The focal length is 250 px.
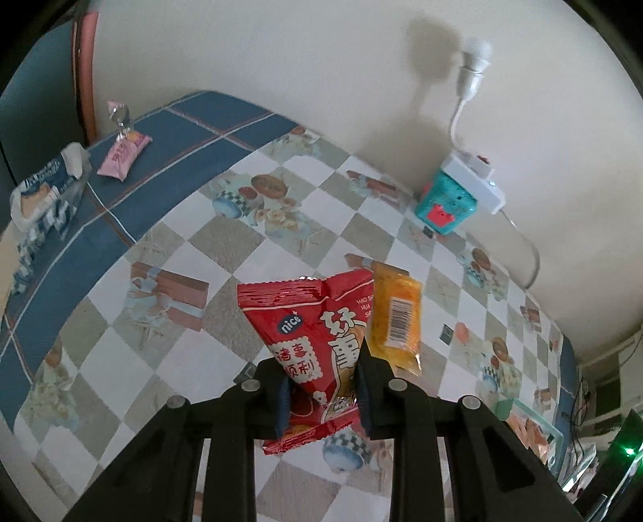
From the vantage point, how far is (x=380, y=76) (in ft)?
0.971

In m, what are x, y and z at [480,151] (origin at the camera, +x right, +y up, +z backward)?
(0.260, 0.204, -0.303)

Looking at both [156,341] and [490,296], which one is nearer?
[156,341]

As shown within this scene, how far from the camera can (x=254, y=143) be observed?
34.8cm

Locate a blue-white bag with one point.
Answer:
(44, 201)

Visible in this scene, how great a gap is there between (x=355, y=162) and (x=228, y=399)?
42.0cm

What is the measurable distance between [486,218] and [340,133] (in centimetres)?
31.7

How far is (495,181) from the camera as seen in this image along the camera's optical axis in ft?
1.060

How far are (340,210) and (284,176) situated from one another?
0.094m

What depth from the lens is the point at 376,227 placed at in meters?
0.336

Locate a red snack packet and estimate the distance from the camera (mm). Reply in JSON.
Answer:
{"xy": [313, 333], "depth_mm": 81}

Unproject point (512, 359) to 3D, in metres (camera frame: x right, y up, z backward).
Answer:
(0.324, -0.142, -0.307)

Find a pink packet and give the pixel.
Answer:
(122, 155)

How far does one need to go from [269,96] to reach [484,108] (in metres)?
0.397

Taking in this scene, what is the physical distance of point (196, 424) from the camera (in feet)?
0.200

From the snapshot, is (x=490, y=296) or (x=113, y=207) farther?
(x=490, y=296)

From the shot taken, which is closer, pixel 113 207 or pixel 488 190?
pixel 113 207

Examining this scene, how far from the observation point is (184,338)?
0.630 feet

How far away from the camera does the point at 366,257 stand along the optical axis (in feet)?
0.995

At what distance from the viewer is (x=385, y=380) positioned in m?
0.082
